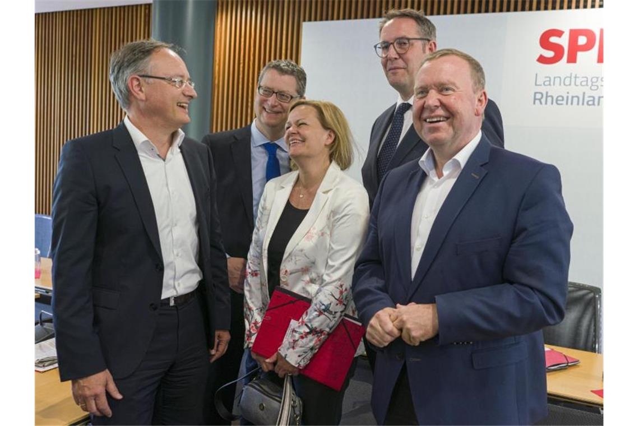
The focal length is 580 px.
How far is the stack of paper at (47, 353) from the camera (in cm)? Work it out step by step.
Opposite edges: (46, 339), (46, 371)
Actual size: about 15.2 cm
Size in the image = 371 - 339 = 32 px
Distance = focal length * actual size / size in the image = 580 * 15.2 / 32 = 275.5 cm
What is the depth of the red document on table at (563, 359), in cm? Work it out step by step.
Opposite edges: (545, 361), (579, 361)
Actual size: about 17.1 cm
Size in the image = 579 - 545 = 34 px
Distance = focal length * actual size / size in the image = 580 * 17.1 / 34 = 291.7 cm
